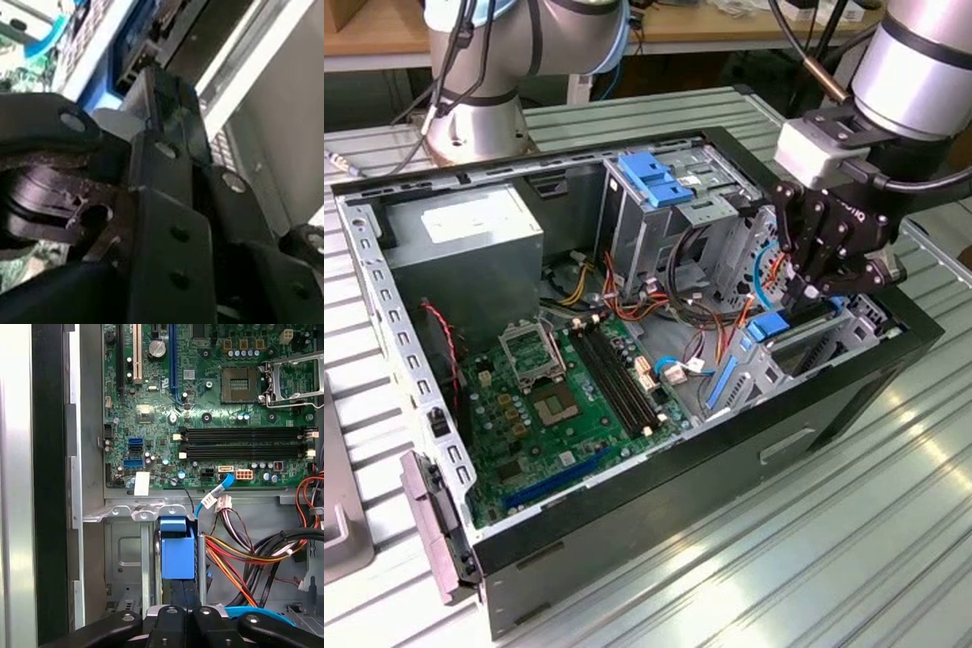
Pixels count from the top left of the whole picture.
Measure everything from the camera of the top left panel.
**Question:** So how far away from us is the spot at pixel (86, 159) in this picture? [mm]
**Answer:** 113 mm

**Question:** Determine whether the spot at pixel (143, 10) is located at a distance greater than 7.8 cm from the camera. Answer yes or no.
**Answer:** Yes

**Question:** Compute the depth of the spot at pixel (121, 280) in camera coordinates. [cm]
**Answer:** 8 cm

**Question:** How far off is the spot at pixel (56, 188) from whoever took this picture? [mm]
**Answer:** 111 mm

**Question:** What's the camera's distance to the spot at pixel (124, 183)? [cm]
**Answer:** 11 cm

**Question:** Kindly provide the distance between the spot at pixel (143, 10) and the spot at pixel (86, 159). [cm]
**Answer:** 7 cm

